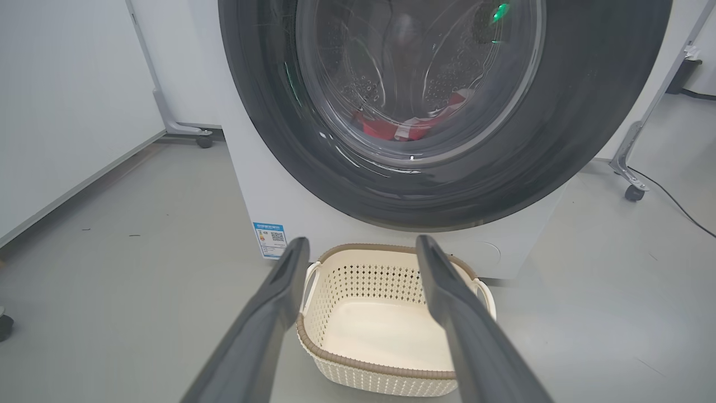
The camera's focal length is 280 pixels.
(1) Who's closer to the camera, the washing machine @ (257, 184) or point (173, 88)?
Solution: The washing machine @ (257, 184).
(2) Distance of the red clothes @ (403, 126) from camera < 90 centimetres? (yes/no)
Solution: Yes.
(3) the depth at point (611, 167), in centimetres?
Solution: ~92.1 centimetres.
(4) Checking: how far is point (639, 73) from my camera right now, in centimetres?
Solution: ~22.3 centimetres.
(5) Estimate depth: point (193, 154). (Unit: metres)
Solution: ~1.023 metres.
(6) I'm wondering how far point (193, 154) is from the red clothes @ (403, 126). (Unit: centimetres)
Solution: ~91.4 centimetres.
